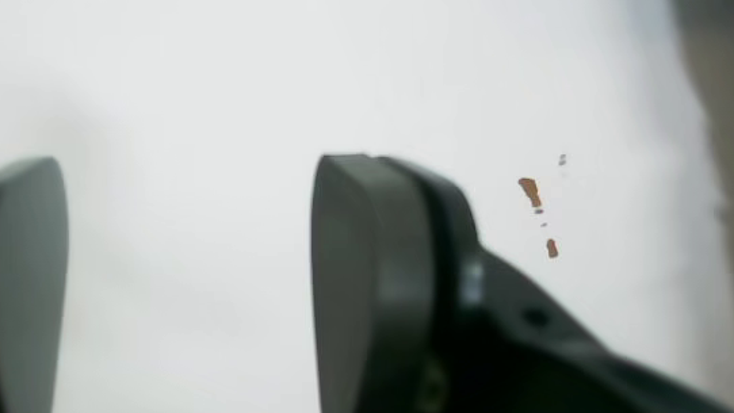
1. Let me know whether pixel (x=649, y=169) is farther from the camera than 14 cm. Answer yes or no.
Yes.
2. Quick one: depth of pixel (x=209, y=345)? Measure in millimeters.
235
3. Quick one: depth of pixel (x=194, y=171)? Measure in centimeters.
23.0
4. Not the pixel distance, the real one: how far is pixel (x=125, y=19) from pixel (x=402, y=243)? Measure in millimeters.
174
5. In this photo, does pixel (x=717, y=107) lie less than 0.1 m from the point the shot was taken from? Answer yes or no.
No.
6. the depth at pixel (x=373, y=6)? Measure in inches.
8.6
